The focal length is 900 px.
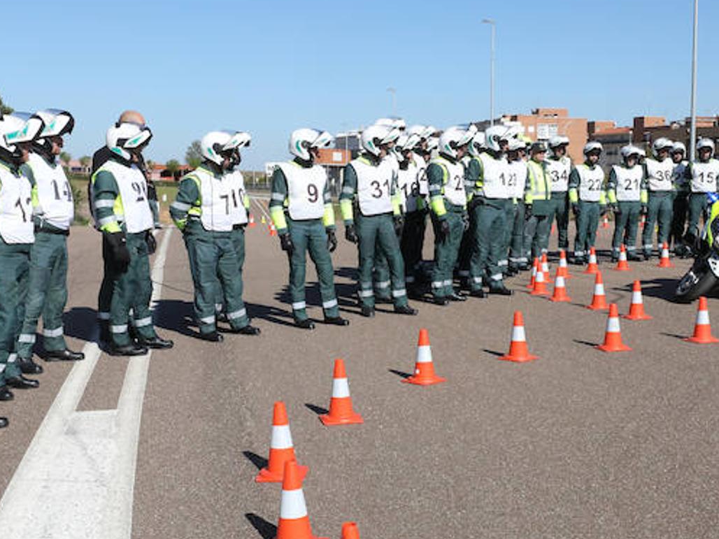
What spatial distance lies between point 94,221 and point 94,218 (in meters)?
0.38

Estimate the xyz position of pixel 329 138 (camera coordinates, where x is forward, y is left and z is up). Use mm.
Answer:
(10486, 348, 1532)

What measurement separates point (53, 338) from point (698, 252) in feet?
27.0

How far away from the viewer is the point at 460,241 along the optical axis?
1298cm

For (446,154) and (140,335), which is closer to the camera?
(140,335)

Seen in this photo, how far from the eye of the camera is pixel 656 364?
8044 mm

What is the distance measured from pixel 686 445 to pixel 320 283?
5.52m

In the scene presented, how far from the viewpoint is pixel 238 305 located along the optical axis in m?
9.84

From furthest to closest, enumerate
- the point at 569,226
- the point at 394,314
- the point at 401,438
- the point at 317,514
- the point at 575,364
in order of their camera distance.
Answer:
1. the point at 569,226
2. the point at 394,314
3. the point at 575,364
4. the point at 401,438
5. the point at 317,514

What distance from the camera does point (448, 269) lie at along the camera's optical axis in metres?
12.2

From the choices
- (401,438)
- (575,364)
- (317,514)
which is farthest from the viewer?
(575,364)

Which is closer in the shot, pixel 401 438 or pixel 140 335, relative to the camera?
pixel 401 438

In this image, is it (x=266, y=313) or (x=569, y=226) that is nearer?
(x=266, y=313)

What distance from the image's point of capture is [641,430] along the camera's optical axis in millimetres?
5938

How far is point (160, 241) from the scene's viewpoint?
27.4 m

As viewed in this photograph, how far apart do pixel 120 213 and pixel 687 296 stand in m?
7.32

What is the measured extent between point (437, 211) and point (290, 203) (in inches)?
85.1

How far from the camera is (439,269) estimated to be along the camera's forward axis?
1214 cm

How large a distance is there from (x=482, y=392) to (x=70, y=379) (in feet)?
11.7

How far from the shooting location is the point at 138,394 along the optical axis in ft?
23.5

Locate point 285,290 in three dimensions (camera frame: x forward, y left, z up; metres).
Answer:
(13.95, 1.16, -0.33)

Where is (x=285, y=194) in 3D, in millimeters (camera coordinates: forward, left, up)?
(10310, 858, 863)

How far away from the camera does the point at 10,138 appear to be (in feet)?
23.9
